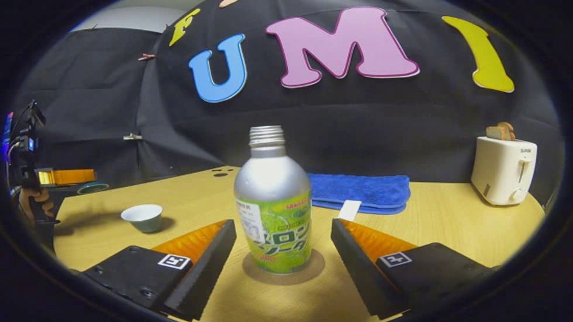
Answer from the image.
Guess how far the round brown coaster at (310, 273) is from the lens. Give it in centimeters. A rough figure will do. 16cm
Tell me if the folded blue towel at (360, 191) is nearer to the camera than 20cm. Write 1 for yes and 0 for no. 0
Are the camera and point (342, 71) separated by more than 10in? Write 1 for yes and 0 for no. 1
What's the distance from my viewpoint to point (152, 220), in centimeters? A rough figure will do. 21cm
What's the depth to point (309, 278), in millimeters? 150mm
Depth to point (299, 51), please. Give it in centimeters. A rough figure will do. 39cm
